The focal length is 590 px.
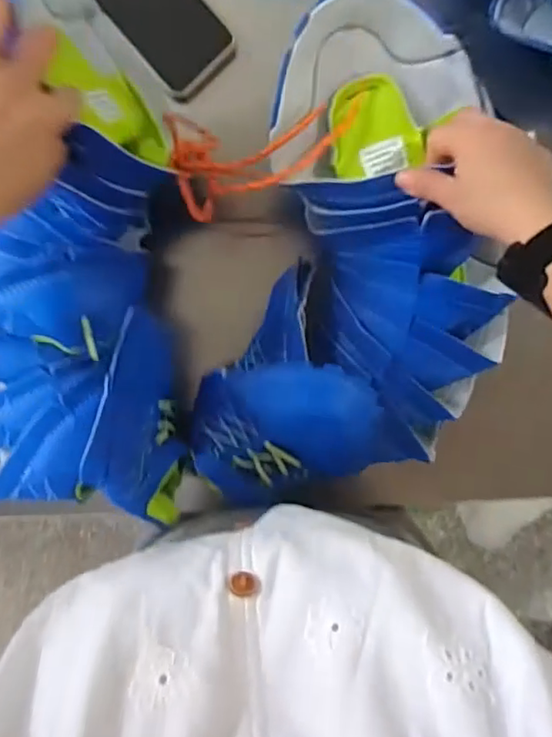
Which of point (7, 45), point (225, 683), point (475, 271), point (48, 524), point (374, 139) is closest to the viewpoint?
point (225, 683)

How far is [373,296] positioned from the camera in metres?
0.493

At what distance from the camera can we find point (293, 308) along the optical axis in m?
0.479

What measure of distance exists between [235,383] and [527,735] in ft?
1.041

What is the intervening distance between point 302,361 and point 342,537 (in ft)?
0.641

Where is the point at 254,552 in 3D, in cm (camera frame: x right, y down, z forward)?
(-1.1, 9.1, 28.7)

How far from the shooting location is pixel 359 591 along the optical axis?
257mm

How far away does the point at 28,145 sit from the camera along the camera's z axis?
13.85 inches

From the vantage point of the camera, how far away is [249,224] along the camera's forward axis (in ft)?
2.148

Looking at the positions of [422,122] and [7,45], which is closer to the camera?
[7,45]

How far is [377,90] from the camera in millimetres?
459

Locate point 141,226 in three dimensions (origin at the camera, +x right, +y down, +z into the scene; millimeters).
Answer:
(-117, -123, 530)

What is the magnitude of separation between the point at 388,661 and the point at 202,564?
3.77 inches

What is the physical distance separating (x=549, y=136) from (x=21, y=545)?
1.353 m

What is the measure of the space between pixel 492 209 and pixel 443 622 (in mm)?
279

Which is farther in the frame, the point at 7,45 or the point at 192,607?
the point at 7,45

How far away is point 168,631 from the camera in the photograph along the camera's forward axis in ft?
0.812

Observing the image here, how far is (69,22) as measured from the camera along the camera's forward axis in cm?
45.0

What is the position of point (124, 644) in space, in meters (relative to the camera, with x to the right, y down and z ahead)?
(-0.063, 0.115, 0.241)

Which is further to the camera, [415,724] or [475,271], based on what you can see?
[475,271]

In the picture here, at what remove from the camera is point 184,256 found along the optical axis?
0.632 metres

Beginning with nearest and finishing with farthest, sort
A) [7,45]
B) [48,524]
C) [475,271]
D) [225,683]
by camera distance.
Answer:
[225,683]
[7,45]
[475,271]
[48,524]

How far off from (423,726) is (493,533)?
3.244 ft
